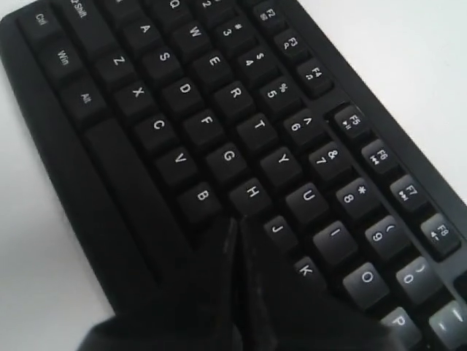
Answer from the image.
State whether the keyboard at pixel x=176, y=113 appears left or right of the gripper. Left.
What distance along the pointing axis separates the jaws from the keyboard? 56 millimetres.
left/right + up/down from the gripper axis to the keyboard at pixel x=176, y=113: Left: 26 millimetres, up: 38 millimetres.
